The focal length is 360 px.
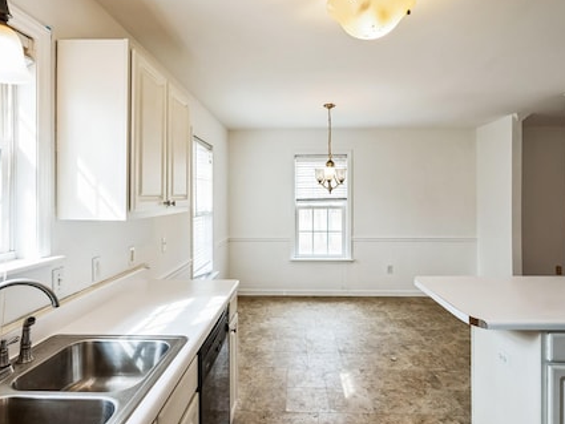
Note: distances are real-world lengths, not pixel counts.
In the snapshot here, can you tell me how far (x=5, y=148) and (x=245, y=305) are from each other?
395 centimetres

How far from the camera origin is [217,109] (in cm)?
422

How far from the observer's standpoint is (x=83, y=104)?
1601 millimetres

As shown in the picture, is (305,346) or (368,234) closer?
(305,346)

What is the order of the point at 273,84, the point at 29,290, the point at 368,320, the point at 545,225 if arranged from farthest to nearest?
the point at 545,225
the point at 368,320
the point at 273,84
the point at 29,290

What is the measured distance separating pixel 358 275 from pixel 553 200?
2978mm

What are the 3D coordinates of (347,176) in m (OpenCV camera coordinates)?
(0.97, -0.54, 5.43)

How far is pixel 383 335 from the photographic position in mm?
3931

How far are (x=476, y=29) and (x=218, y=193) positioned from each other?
3.47 metres

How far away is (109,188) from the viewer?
5.27ft

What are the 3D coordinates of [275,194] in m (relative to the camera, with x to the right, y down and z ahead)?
(-0.10, -0.27, 5.48)

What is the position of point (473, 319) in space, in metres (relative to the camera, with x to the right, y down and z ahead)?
(0.84, 0.47, 1.62)

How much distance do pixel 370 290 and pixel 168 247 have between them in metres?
3.46

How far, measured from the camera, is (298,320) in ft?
14.4

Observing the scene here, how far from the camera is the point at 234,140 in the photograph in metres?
5.46

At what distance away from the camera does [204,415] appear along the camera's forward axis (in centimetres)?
153

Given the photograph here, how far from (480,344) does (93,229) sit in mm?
2290

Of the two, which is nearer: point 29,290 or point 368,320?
point 29,290

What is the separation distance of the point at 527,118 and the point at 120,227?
5.00 metres

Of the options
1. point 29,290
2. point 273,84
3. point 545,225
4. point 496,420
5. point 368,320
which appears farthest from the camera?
point 545,225

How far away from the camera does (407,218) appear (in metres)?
5.46

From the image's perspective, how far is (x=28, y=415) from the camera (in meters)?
1.08

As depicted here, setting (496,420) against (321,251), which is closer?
(496,420)
